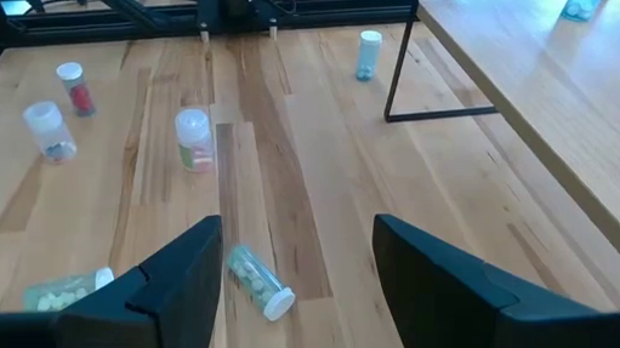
Cutting away the image from the top down, is the green bottle at <260, 280> gone before the blue bottle at <369, 53>?
Answer:
No.
If the green bottle at <260, 280> is towed to the right on screen, is it being pulled toward the blue bottle at <369, 53>?
Answer:
Yes.
Which way should the wrist shift in the image, right or left, to go from hovering above the green bottle at <260, 280> to hovering above the blue bottle at <369, 53>?
Answer:
Right.
If you moved straight from the lens to each object at the same pace, which trip, to the green bottle at <260, 280> or the blue bottle at <369, 53>, would be slower?
Answer:
The blue bottle.
Were both items moved onto the same ray from the camera without changing their distances, which would be the occluder, the green bottle at <260, 280> or the blue bottle at <369, 53>?
Answer:
The green bottle.
